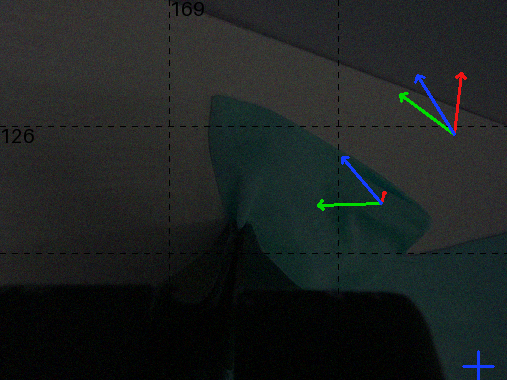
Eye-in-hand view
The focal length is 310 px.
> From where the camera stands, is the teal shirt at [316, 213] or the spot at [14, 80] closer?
spot at [14, 80]
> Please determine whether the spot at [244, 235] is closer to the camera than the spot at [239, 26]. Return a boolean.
true
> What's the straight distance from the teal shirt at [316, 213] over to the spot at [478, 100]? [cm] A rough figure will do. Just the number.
23
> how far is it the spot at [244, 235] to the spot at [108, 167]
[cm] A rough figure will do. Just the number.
6
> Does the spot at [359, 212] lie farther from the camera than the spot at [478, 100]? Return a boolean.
false
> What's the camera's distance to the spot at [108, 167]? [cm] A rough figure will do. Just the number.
12
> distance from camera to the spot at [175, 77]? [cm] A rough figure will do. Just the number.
14
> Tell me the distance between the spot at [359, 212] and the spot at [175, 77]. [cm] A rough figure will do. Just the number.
14
